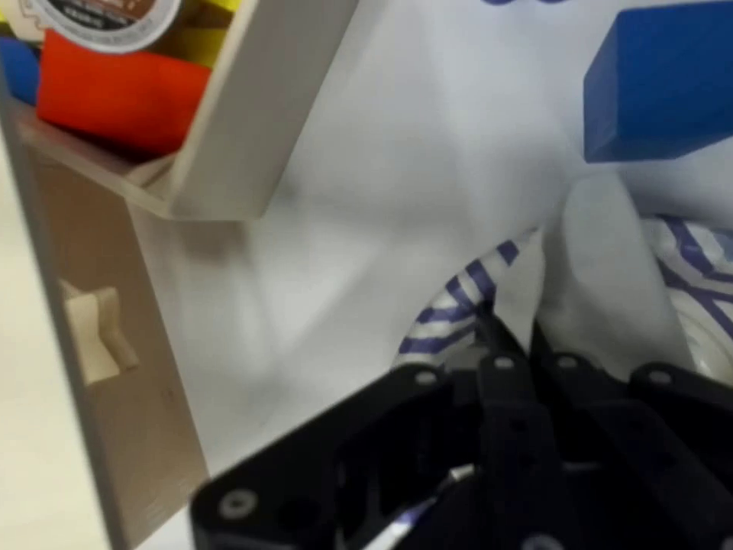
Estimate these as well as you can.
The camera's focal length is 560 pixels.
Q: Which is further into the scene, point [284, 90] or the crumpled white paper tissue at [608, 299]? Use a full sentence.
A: As for point [284, 90] and the crumpled white paper tissue at [608, 299], the farther away is point [284, 90].
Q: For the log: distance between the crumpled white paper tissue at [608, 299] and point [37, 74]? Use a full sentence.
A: From the crumpled white paper tissue at [608, 299] to point [37, 74] it is 0.206m.
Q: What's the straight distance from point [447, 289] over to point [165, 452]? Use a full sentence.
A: The distance from point [447, 289] to point [165, 452] is 0.126m.
